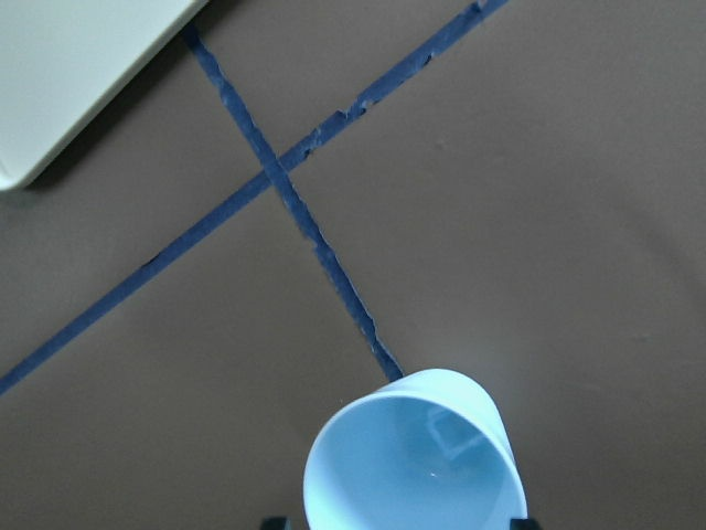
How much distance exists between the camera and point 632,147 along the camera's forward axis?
0.725 ft

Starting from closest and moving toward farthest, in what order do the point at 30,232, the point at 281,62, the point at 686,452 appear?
the point at 686,452, the point at 281,62, the point at 30,232

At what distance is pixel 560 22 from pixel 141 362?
288mm

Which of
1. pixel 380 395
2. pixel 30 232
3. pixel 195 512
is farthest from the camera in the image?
pixel 30 232

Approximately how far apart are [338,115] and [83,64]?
17.0 cm

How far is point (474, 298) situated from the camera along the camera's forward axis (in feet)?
0.801

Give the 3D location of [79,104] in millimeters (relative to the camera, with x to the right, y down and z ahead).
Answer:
(-167, -96, 309)

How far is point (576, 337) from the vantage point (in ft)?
0.757

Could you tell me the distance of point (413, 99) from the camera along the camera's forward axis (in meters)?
0.250

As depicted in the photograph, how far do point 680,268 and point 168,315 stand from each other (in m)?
0.263

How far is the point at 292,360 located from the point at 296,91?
143 millimetres

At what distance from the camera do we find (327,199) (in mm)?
266

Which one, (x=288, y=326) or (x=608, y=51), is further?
(x=288, y=326)

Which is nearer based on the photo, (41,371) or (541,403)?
(541,403)

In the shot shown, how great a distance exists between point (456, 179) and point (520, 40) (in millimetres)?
69

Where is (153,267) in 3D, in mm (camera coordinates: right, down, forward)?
(-119, 3, 302)

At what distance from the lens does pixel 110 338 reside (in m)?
0.314

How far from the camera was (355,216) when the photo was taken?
0.261m

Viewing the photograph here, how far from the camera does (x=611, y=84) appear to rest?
223 mm

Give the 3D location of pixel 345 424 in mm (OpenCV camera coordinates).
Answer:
(-3, 64, 202)

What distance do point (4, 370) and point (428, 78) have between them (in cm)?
33.0

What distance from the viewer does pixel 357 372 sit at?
264 mm
